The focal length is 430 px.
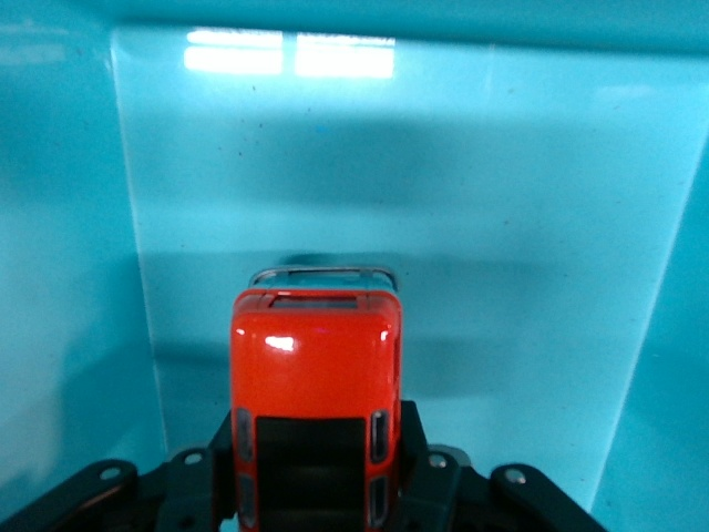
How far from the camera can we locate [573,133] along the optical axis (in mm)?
160

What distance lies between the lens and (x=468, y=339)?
0.188m

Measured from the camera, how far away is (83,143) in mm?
133

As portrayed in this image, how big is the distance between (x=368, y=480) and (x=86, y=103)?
0.141 metres

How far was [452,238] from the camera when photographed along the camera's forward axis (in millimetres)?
172

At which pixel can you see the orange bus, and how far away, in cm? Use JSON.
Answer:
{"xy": [316, 355], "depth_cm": 11.1}

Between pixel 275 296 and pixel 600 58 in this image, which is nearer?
pixel 275 296

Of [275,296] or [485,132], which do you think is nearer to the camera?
[275,296]

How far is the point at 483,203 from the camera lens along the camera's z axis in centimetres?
16.7

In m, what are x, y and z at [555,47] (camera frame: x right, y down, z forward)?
(0.067, -0.074, 0.143)

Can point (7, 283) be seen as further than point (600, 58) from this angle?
No

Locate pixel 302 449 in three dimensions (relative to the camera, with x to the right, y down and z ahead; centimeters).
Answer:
(-1.5, 4.9, 11.5)

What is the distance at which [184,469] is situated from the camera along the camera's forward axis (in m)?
0.112

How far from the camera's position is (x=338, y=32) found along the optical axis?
141 millimetres

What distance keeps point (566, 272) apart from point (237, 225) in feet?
0.446

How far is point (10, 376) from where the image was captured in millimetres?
112

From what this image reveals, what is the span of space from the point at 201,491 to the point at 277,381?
3.0 centimetres

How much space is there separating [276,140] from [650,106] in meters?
0.139
